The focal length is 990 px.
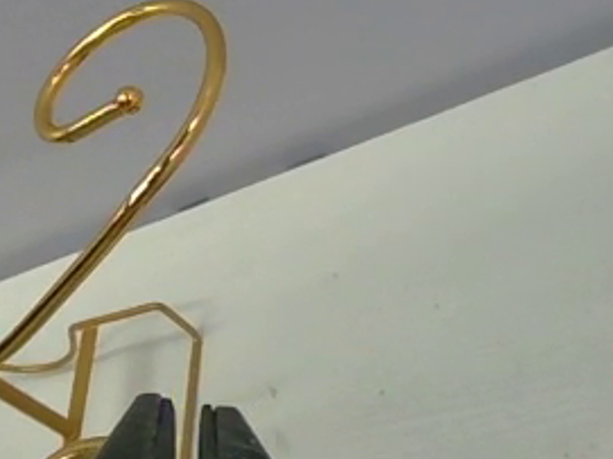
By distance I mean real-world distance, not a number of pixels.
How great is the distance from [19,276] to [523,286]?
38.6 cm

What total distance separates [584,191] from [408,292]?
10.8cm

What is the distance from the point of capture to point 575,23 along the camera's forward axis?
584 mm

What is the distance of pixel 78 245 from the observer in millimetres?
727

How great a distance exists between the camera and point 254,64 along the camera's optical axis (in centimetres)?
59.4

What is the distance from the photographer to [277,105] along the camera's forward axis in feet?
2.047

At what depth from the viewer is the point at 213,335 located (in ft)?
1.999

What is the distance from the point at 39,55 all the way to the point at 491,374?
315 millimetres

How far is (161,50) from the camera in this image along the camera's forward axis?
1.904ft

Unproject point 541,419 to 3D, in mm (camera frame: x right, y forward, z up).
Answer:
(113, 485, -93)

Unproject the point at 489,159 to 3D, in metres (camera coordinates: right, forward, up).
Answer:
(0.103, 0.581, 0.039)

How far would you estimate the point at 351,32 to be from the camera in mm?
580

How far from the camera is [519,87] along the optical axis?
1.959 feet

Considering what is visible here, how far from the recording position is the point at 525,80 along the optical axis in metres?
0.598

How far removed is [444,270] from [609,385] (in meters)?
0.115

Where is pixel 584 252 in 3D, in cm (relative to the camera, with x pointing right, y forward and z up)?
(14.1, 52.2, -1.3)

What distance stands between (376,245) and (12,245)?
0.295 metres
